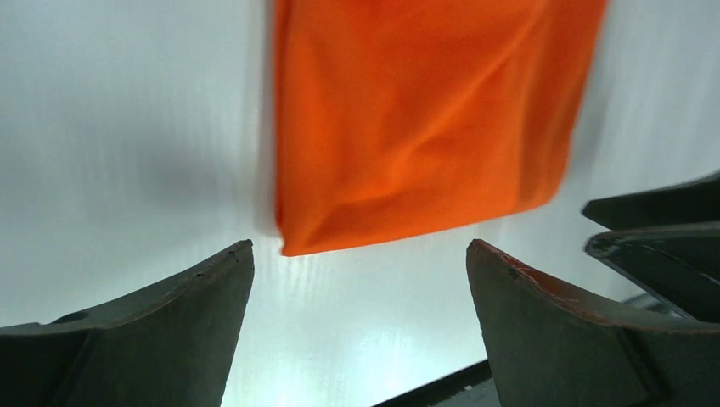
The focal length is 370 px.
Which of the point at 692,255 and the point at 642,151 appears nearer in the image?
the point at 692,255

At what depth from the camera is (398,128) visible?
187 millimetres

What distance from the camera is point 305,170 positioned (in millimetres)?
167

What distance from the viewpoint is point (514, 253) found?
0.288 meters

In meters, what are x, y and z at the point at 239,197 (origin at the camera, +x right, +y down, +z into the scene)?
(-0.055, -0.003, 0.164)

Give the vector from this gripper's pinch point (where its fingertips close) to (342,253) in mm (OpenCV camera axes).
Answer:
(-9, 8, 52)

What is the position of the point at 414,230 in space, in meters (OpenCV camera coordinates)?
(0.031, 0.016, 0.216)

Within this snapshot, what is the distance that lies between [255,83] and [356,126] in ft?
0.162

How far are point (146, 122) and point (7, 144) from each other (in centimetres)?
4.1

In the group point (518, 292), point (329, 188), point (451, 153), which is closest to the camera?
point (518, 292)

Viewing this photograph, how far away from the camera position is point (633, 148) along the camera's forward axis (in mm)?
350

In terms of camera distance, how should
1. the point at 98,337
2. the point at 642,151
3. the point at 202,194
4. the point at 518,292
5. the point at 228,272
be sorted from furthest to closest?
the point at 642,151 → the point at 202,194 → the point at 228,272 → the point at 518,292 → the point at 98,337

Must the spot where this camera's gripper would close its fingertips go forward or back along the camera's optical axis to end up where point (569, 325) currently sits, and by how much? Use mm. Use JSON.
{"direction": "back", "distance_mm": 72}

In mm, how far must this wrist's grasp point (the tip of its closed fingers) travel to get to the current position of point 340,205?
40

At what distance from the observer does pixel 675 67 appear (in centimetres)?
35.5

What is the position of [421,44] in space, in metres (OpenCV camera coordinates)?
(0.030, -0.082, 0.188)

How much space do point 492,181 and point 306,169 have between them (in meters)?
0.130

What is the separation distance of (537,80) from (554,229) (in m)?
0.131

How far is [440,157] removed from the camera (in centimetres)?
21.0

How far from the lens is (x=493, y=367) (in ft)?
0.398

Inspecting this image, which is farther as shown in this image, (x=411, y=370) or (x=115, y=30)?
(x=411, y=370)

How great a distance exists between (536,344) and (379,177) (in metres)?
0.113

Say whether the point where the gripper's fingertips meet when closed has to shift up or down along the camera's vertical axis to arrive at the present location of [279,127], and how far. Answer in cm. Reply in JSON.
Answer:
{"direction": "up", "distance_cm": 5.3}

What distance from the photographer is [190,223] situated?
155mm

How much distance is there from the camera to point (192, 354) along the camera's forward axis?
3.84 inches

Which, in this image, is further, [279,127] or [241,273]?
[279,127]

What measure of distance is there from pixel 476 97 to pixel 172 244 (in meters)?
0.177
